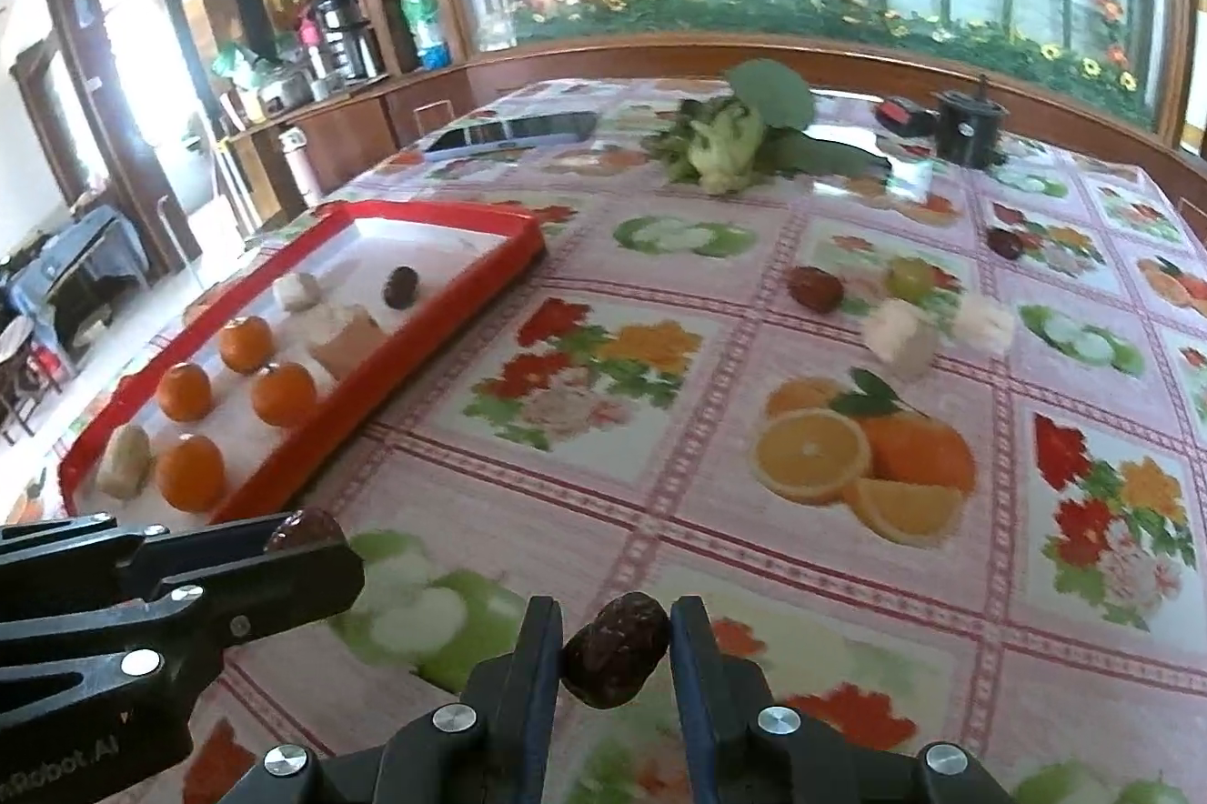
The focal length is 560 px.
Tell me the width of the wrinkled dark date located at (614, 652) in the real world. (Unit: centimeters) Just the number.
1.7
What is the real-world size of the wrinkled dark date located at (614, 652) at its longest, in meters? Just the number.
0.026
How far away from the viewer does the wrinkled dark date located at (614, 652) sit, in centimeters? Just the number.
10.9
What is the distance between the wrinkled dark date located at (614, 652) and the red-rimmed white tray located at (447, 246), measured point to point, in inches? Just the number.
12.1
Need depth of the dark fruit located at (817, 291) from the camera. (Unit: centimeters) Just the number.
23.5
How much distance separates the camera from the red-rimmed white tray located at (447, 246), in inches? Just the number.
13.1
